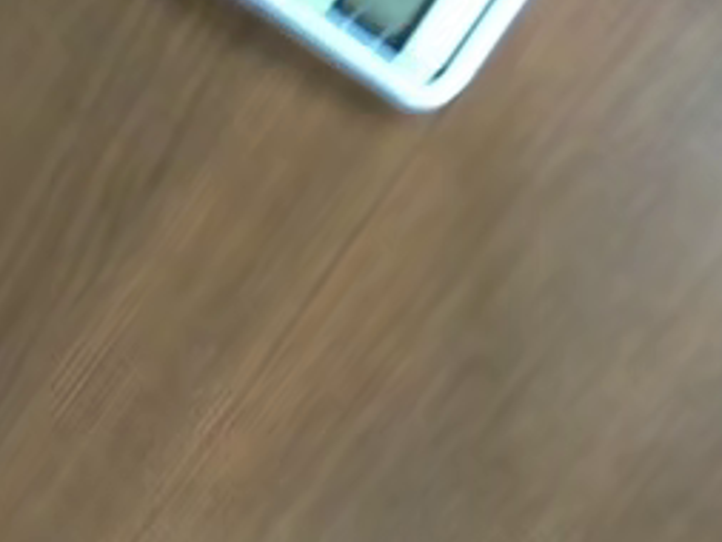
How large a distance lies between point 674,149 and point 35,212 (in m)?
0.20

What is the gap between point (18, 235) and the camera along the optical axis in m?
0.29

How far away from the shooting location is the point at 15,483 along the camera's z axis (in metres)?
0.29

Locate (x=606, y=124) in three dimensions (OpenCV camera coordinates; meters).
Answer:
(0.073, -0.044, 0.297)

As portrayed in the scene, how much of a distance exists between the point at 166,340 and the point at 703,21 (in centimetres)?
19.2

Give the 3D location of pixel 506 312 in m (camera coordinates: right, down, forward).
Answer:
(0.044, 0.013, 0.296)

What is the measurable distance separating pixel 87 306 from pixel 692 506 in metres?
0.20

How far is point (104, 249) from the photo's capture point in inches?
11.60

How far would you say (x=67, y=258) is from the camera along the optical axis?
0.29 m

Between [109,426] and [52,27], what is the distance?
0.13 meters

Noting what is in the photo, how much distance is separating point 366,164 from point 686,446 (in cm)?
13.1

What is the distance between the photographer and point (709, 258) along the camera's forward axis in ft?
0.97

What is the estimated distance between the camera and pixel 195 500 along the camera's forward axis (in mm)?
294

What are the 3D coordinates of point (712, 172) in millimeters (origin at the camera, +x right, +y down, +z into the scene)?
(104, -29, 298)

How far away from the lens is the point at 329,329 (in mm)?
295

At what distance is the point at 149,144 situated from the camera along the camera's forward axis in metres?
0.30

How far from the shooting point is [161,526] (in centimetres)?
29.4

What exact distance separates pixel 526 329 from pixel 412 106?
0.08m
